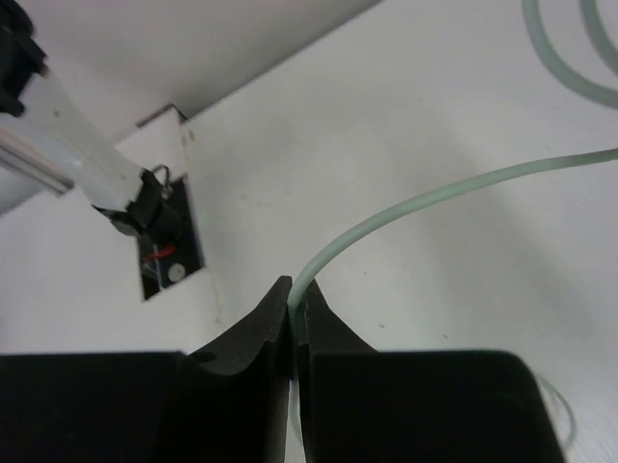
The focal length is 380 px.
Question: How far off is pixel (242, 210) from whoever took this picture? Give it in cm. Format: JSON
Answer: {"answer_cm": 60.2}

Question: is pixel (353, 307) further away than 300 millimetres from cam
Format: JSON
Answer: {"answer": true}

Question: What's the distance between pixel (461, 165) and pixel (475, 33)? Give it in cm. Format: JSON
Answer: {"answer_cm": 23.4}

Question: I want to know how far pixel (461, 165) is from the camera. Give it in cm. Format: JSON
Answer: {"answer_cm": 49.0}

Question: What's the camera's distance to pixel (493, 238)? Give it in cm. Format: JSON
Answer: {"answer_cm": 43.8}

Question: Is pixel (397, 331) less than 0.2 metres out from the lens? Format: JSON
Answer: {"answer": false}

